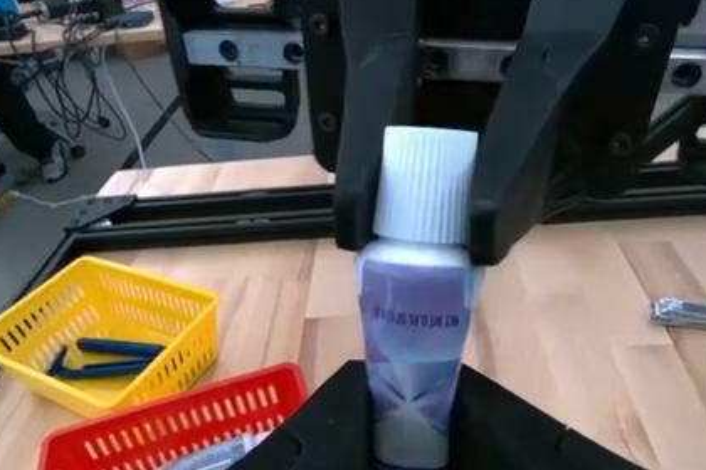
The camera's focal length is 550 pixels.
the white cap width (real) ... 1.4 cm
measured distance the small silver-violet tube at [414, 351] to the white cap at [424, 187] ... 2.6 cm
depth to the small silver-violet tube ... 8.7 cm
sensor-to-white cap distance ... 8.4 cm
